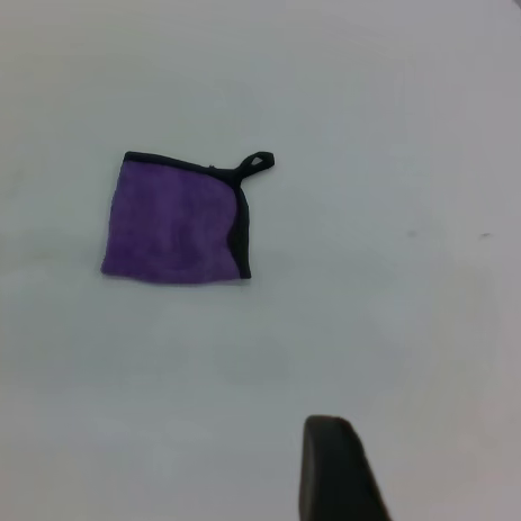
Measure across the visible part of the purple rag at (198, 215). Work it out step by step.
Real size ≈ 11.5 cm
Edges: (112, 201), (248, 223)
Size in pixels = √((248 − 112)² + (223 − 201)²) = 138 px
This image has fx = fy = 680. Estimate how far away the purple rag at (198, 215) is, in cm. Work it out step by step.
Depth = focal length × real size / size in pixels = 680 × 11.5 / 138 = 56.7 cm
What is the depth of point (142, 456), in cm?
47.2
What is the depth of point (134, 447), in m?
0.48
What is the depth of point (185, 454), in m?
0.47
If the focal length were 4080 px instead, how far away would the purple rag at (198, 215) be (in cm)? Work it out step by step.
Depth = focal length × real size / size in pixels = 4080 × 11.5 / 138 = 340.0 cm
